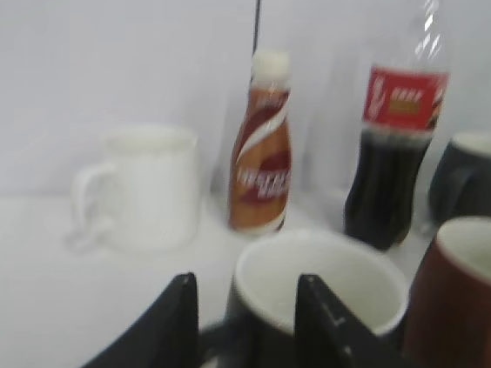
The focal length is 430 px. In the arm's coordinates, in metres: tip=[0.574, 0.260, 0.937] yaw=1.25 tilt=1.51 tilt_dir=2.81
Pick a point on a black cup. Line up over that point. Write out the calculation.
Black cup: at (474, 183)
Spot straight below the gripper: below the image
Gap right in the image ≈ 0.219 m
Gap up in the image ≈ 0.270 m
Image right, in the arm's axes = (cos(yaw), sin(yaw)) = (cos(1.25), sin(1.25)) = (0.315, 0.949)
Image up, in the arm's axes = (-sin(yaw), cos(yaw)) = (-0.949, 0.315)
Move = gap right * image right + gap up * image up = 0.219 * (0.315, 0.949) + 0.270 * (-0.949, 0.315) = (-0.187, 0.293) m
Target = tip + move = (0.574, 0.260) + (-0.187, 0.293) = (0.387, 0.553) m
Length of the move = sqrt((-0.187)^2 + 0.293^2) = 0.348 m
Already lined up (within 0.02 m)? 0.348 >= 0.02, so no
